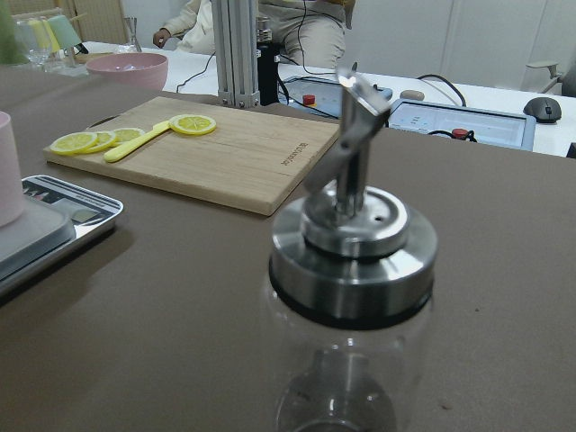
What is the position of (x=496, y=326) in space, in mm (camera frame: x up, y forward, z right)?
(-83, 310, 154)

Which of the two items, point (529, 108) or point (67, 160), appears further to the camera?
point (529, 108)

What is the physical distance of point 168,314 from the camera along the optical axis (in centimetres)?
31.9

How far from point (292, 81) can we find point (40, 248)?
88.6 centimetres

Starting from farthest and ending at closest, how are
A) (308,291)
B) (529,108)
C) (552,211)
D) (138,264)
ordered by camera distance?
1. (529,108)
2. (552,211)
3. (138,264)
4. (308,291)

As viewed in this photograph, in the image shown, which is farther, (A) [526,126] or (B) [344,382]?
(A) [526,126]

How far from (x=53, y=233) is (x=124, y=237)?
6.7 cm

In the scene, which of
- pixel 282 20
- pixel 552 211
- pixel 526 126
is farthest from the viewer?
pixel 282 20

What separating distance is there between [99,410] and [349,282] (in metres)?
0.22

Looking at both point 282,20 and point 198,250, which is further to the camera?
point 282,20

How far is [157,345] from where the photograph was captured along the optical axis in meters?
0.29

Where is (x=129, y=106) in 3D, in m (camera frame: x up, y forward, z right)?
(0.186, 0.717, -0.275)

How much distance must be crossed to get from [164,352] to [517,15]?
2.41 m

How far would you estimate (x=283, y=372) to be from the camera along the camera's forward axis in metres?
0.13

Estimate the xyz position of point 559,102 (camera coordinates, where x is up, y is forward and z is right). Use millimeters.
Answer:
(290, 1066, 695)

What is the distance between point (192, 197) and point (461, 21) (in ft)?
7.27

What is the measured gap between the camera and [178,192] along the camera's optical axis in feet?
1.54

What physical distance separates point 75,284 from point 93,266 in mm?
24

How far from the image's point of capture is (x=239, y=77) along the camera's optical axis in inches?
26.80

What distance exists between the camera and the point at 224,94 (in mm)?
707

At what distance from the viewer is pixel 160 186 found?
47.6 centimetres

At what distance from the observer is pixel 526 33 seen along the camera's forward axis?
208.3 cm

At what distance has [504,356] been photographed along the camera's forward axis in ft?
0.94
